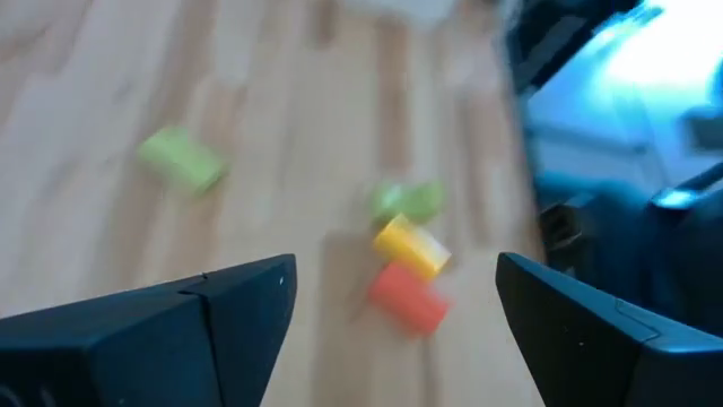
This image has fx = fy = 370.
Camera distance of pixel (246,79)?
Roughly 14.9 in

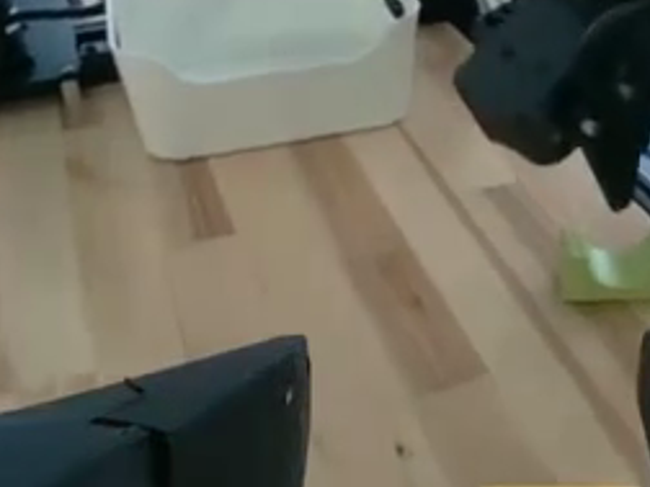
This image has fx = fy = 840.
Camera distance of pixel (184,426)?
Roughly 2.7 in

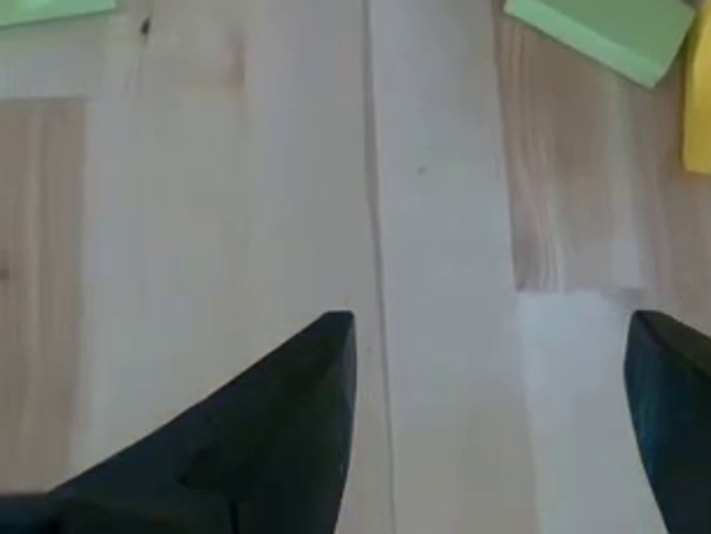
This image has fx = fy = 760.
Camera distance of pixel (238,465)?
Roughly 2.6 in

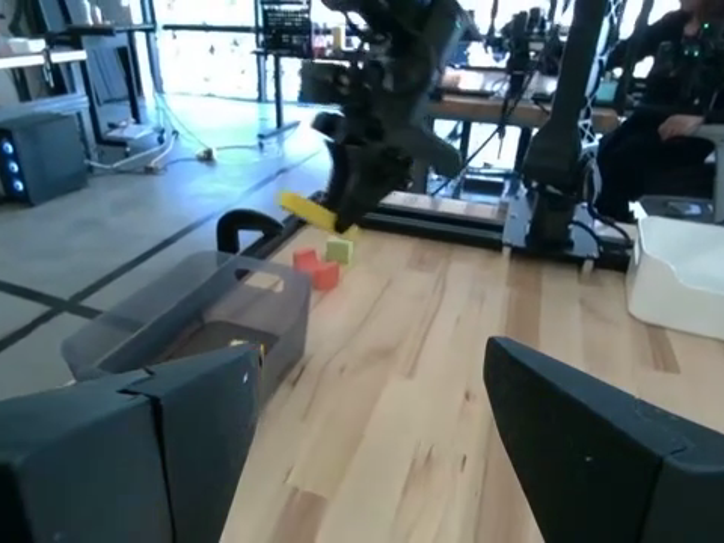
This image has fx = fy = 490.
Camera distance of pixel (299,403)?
Roughly 17.0 in

